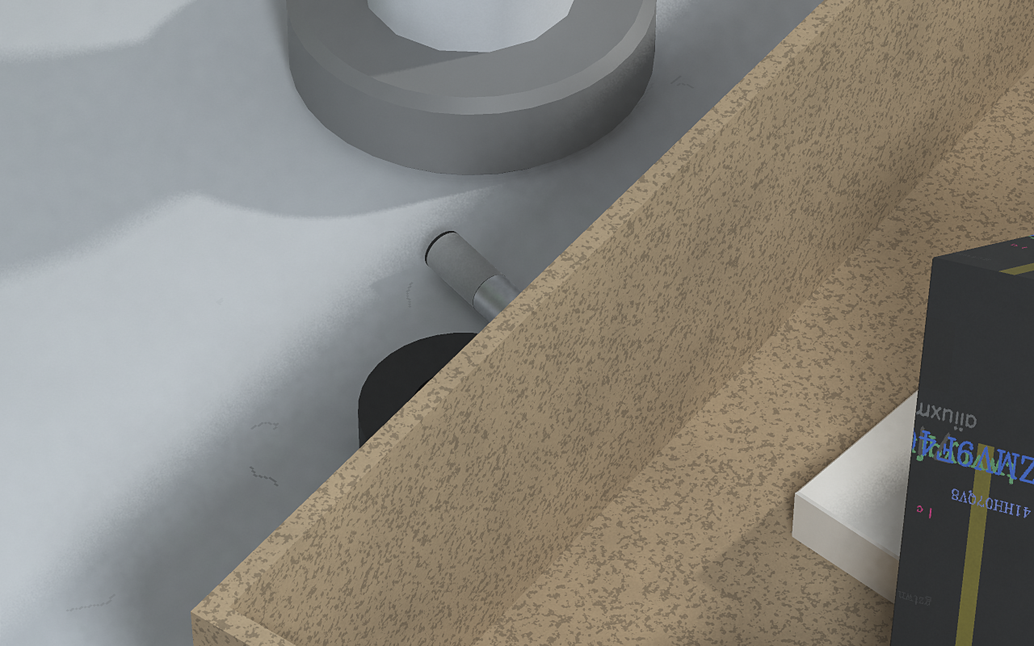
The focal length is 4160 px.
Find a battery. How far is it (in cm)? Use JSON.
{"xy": [470, 274], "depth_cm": 133.7}
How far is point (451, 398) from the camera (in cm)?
115.5
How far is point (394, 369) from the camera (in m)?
1.299
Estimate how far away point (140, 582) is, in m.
1.262
